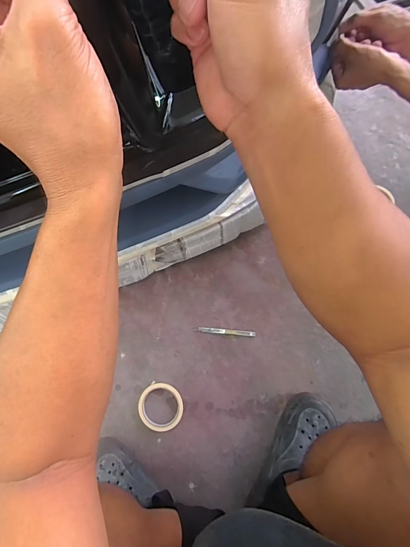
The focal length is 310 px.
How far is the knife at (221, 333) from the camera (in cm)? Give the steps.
Edge pixels: (194, 329), (256, 334)
Physical size across the line of sight ≈ 14.5 cm
Size in pixels = √((256 − 194)² + (334 − 329)²) = 62 px
Distance = focal length × physical size ÷ size in pixels = 310 × 14.5 ÷ 62 = 72.5 cm
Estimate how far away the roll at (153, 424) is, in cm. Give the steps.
Edge pixels: (160, 382), (160, 432)
Physical size across the line of sight ≈ 11.2 cm
Size in pixels = 432 − 382 = 50 px
Distance = focal length × physical size ÷ size in pixels = 310 × 11.2 ÷ 50 = 69.4 cm
